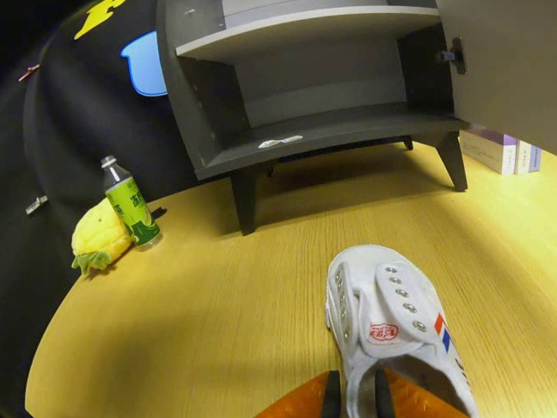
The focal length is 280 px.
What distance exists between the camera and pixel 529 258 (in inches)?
7.57

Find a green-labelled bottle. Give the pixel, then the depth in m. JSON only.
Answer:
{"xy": [129, 201], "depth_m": 0.448}

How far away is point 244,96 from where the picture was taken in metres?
0.56

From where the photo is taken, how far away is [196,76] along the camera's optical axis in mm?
348

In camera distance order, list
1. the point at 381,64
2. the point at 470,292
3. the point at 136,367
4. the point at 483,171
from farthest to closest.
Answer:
the point at 381,64 > the point at 483,171 > the point at 136,367 > the point at 470,292

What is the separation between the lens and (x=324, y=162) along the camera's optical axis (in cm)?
60.6

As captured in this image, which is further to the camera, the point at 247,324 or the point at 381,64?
the point at 381,64

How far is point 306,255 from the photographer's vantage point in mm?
313

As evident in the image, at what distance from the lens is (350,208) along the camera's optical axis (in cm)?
38.5

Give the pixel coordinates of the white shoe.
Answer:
(395, 324)

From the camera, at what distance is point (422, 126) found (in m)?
0.30

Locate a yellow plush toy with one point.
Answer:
(98, 240)

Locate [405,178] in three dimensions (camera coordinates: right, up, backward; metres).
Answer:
(0.204, 0.064, -0.432)

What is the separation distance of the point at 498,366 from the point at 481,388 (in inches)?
0.93

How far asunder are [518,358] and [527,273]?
4.19 inches

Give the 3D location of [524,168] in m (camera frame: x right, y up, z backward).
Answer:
(0.402, 0.106, -0.343)

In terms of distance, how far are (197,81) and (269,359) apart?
0.39 metres

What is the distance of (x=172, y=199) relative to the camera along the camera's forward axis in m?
0.72

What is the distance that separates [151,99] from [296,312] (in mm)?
705

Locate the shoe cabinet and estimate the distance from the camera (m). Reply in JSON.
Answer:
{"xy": [309, 65], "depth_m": 0.515}
